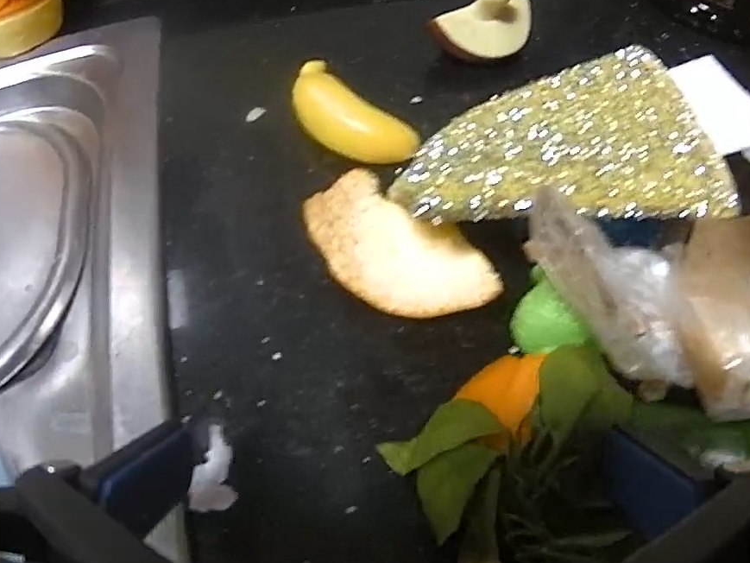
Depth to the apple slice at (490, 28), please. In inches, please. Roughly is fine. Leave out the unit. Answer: 11
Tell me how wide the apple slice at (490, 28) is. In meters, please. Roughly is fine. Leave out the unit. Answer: 0.03
